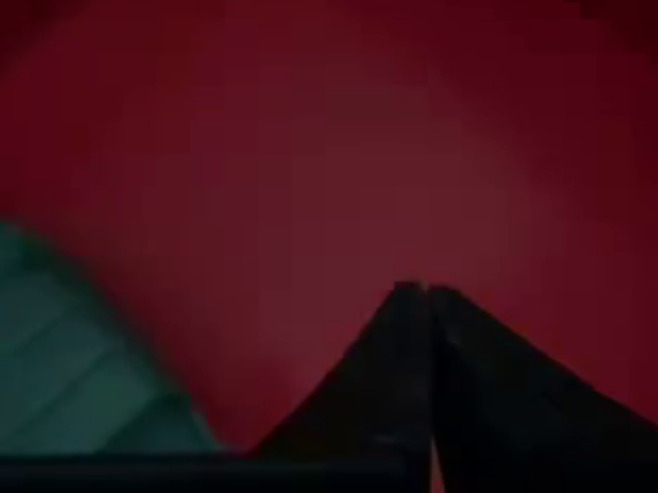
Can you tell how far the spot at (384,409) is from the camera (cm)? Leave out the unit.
6.6
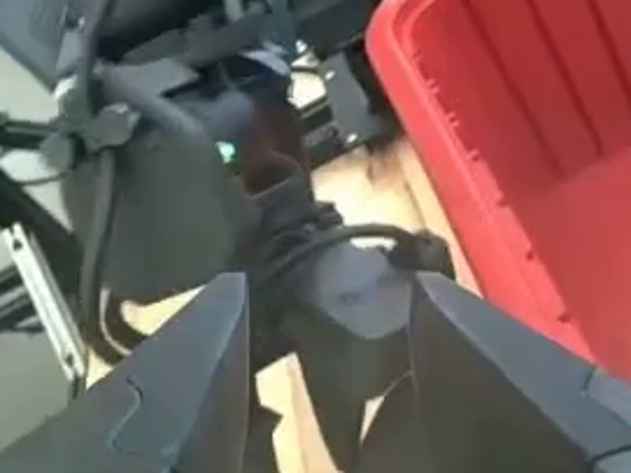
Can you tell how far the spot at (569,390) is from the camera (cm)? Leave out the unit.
7.3
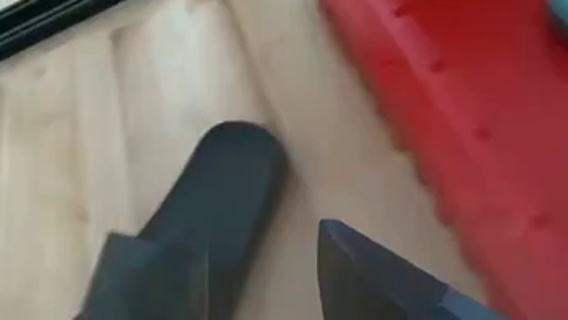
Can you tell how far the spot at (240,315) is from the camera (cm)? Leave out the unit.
36.3
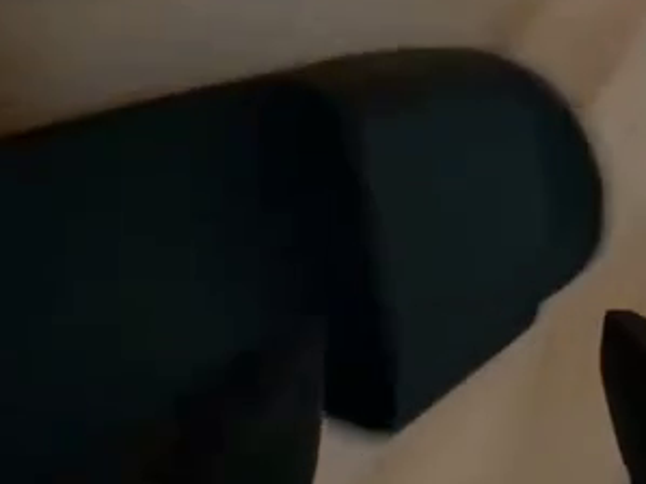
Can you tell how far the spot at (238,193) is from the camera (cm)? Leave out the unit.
18.2
